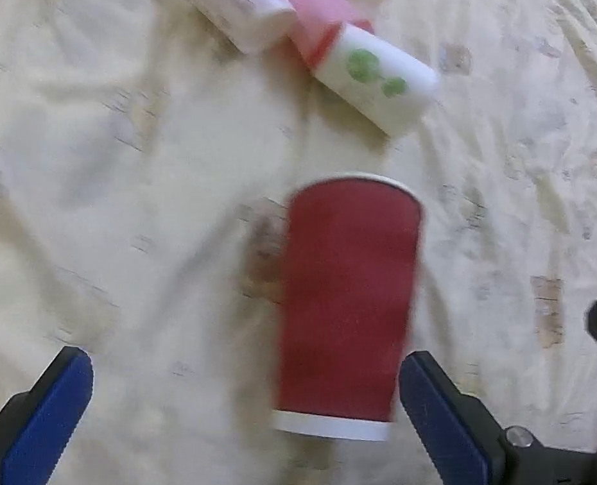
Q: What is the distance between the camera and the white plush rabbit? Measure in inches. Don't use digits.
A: not in frame
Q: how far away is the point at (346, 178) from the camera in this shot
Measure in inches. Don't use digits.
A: eight inches
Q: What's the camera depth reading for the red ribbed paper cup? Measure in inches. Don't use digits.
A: seven inches
